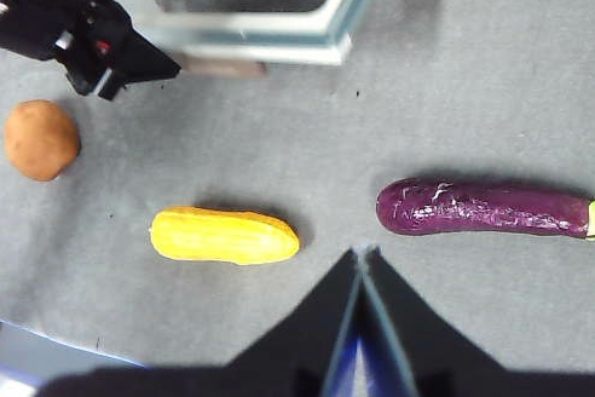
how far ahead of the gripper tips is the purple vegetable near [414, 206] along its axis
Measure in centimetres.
approx. 22 cm
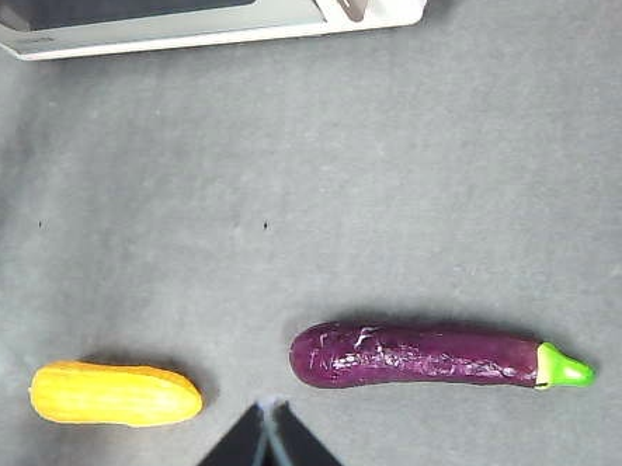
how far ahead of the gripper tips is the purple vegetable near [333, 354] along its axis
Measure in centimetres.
approx. 22 cm
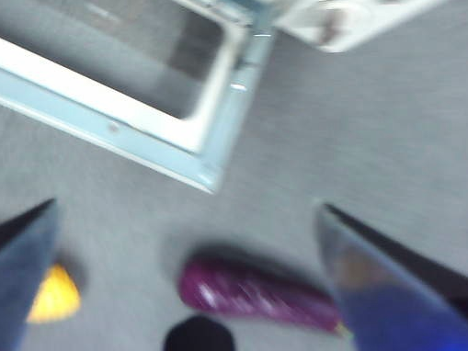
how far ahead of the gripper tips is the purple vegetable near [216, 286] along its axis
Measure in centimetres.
approx. 13 cm
